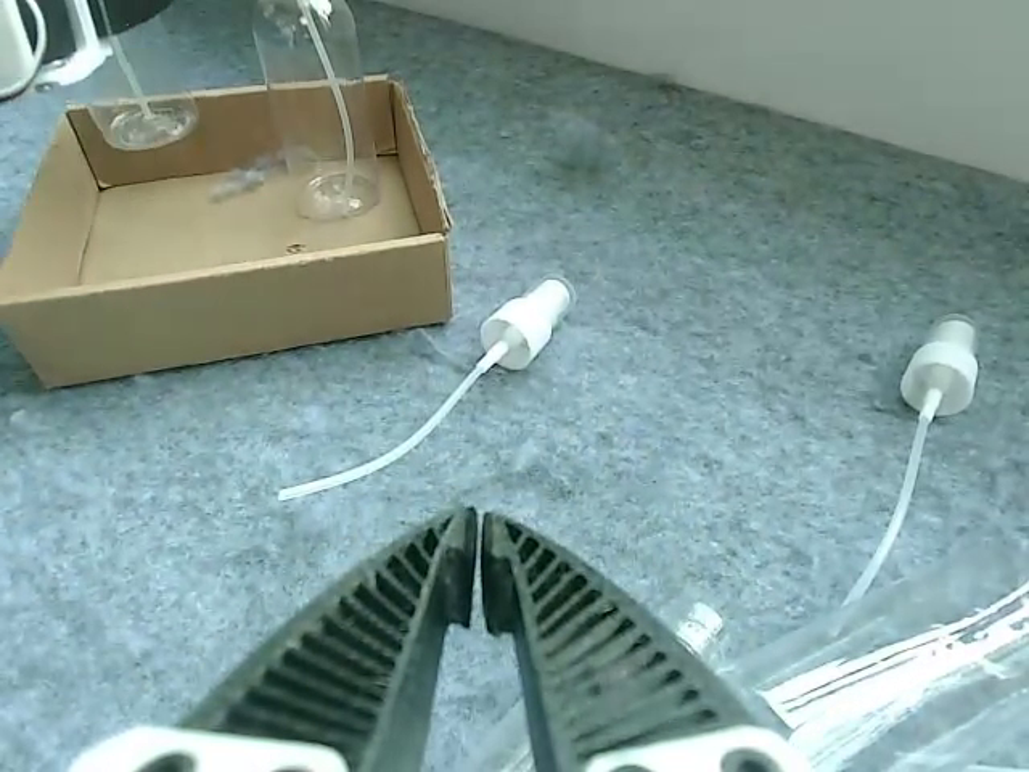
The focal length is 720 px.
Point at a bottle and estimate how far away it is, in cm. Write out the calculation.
Pixel: (306, 39)
Endpoints: (272, 113), (366, 98)
Size in the image = √((366 - 272)² + (113 - 98)²) = 95 px
Actual size ≈ 4.1 cm
Distance = focal length · actual size / size in the image = 720 · 4.1 / 95 = 31.1 cm
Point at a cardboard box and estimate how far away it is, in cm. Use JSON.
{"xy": [134, 221], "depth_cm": 33.9}
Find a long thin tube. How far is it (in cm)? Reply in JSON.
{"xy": [330, 71], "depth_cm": 30.0}
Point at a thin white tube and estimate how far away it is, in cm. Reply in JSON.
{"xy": [494, 354], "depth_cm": 26.3}
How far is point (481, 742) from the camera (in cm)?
18.4
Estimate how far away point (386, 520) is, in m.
0.23
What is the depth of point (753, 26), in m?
0.42
